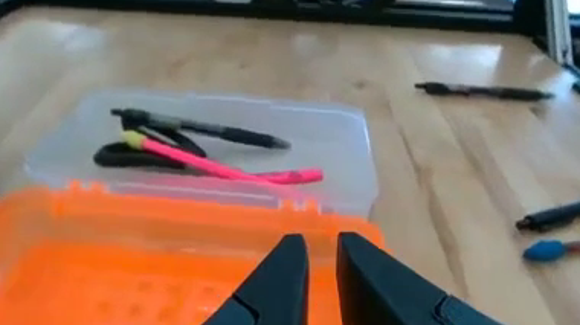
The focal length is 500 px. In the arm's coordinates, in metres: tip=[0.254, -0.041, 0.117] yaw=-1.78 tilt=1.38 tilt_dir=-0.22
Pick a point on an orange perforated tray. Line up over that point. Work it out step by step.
Orange perforated tray: at (87, 295)
Spot straight below the gripper: below the image
Offset right in the image ≈ -0.101 m
Offset up in the image ≈ 0.105 m
Image right, in the arm's axes = (cos(yaw), sin(yaw)) = (cos(-1.78), sin(-1.78)) = (-0.208, -0.978)
Image up, in the arm's axes = (-sin(yaw), cos(yaw)) = (0.978, -0.208)
Move = offset right × image right + offset up × image up = -0.101 × (-0.208, -0.978) + 0.105 × (0.978, -0.208) = (0.124, 0.077) m
Goal = tip + move = (0.254, -0.041) + (0.124, 0.077) = (0.378, 0.036) m
Length of the move = √(0.124² + 0.077²) = 0.146 m
Lined up to begin with (within 0.02 m)? 0.146 ≥ 0.02, so no
